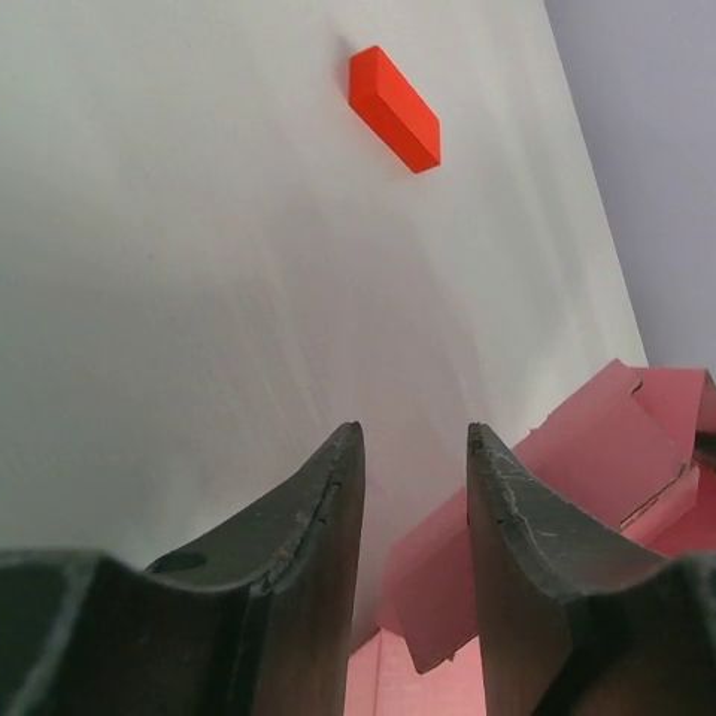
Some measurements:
**Question:** How far ahead along the tool axis is the red block near (x=393, y=108) from the TCP, in m? Roughly is fine.
**Answer:** 0.15

